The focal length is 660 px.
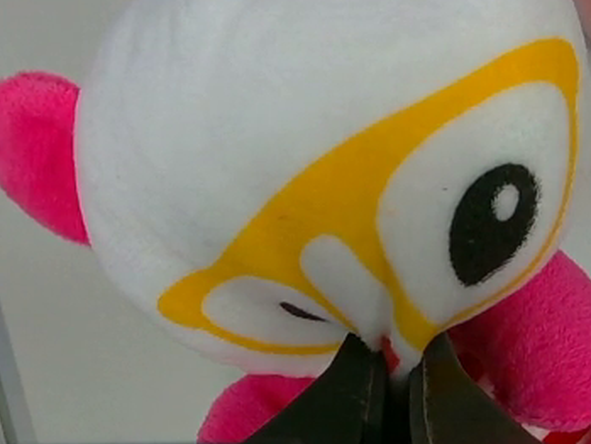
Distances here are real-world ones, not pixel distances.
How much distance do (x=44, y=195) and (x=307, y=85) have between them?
0.196ft

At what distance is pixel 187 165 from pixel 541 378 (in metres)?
0.076

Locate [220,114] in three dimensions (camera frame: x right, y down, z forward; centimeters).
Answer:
(-1.1, -1.6, 10.3)

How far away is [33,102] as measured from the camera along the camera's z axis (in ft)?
0.423

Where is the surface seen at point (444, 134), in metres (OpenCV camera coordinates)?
(0.023, -0.013, 0.099)

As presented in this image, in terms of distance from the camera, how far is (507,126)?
101mm

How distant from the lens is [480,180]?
102mm

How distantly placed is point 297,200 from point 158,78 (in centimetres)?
2.8

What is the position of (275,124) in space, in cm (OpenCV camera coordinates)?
(-0.3, -1.4, 10.1)

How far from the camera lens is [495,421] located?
0.083 metres

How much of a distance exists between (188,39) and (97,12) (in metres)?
0.434

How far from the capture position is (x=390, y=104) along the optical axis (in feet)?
0.322

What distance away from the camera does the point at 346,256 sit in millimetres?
107

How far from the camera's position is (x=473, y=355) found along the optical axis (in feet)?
0.432

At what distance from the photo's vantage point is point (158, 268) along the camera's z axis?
0.387 feet

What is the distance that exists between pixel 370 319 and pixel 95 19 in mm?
449

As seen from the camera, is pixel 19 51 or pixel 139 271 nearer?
pixel 139 271

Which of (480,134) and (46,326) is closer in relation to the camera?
(480,134)

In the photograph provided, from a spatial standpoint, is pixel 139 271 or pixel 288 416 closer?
pixel 288 416

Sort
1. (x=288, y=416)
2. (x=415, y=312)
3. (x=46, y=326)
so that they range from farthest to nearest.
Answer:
(x=46, y=326), (x=415, y=312), (x=288, y=416)

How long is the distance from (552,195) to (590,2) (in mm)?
377

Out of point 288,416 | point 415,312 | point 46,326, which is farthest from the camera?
point 46,326

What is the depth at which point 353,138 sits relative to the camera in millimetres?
100
